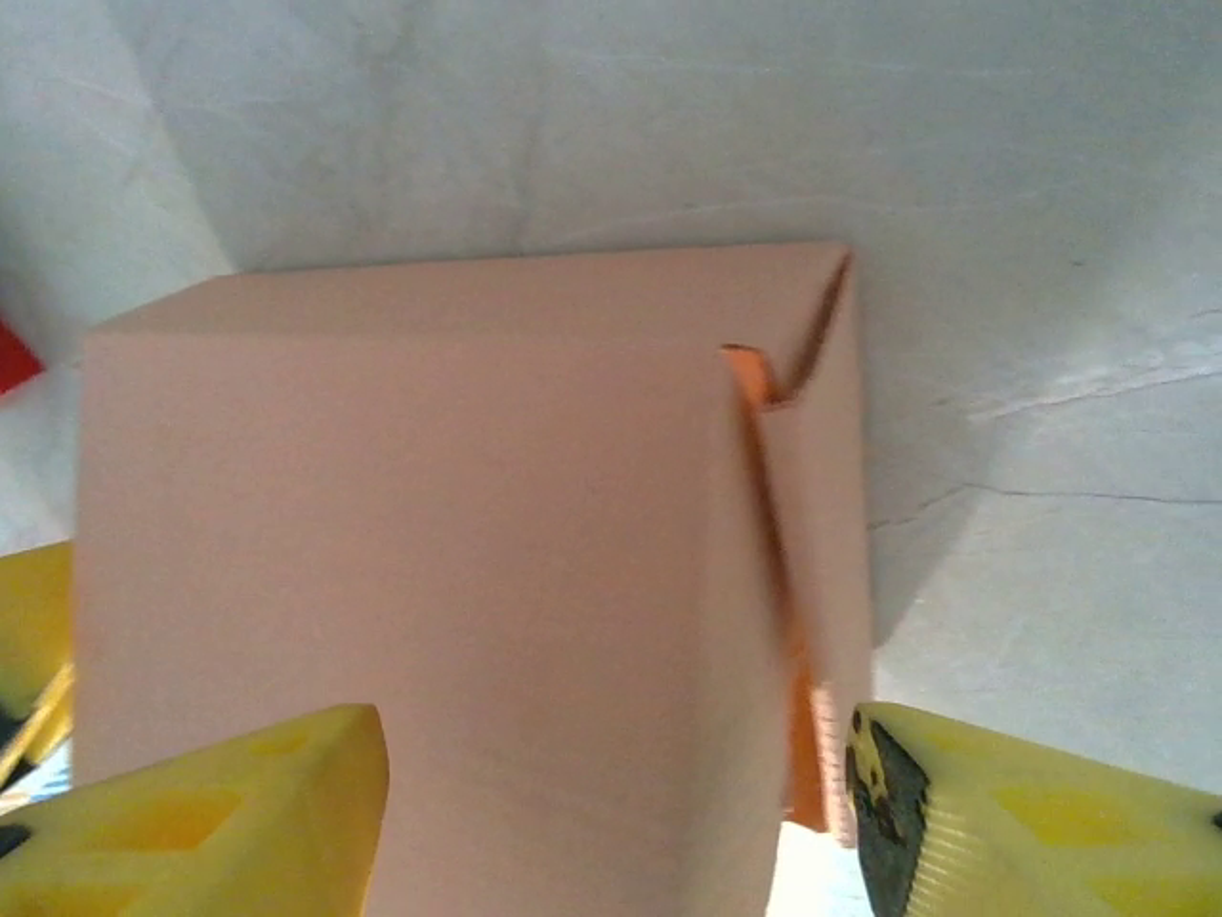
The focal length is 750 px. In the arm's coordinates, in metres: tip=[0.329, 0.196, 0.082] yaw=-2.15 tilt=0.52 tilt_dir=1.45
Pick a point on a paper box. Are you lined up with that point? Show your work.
Paper box: pixel (461, 495)
Spot straight below the gripper: (637, 701)
Error right in the image: about -0.033 m
Error up in the image: about 0.013 m
Image right, in the arm's axes = (cos(yaw), sin(yaw)) = (cos(-2.15), sin(-2.15)) = (-0.547, -0.837)
Image up, in the arm's axes = (-sin(yaw), cos(yaw)) = (0.837, -0.547)
Move = error right * image right + error up * image up = -0.033 * (-0.547, -0.837) + 0.013 * (0.837, -0.547) = (0.029, 0.021) m
Target = tip + move = (0.329, 0.196) + (0.029, 0.021) = (0.358, 0.217) m
Length of the move = sqrt(0.029^2 + 0.021^2) = 0.036 m
Lined up (within 0.02 m)? 0.036 >= 0.02, so no
